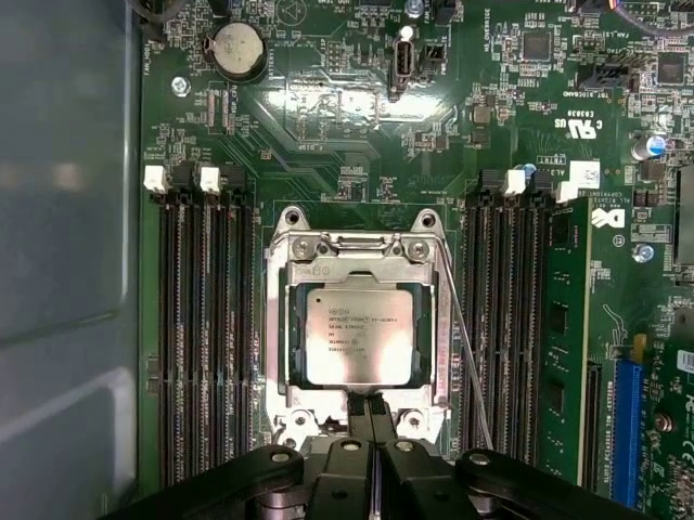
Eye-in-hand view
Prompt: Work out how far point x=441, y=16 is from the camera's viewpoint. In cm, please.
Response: approx. 17.4 cm

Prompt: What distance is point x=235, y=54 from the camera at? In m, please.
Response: approx. 0.170 m

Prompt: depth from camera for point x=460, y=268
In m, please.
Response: approx. 0.181 m

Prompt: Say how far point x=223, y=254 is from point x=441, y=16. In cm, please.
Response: approx. 13.2 cm

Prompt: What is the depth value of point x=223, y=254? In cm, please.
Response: approx. 17.5 cm

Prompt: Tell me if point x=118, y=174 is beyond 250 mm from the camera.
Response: no

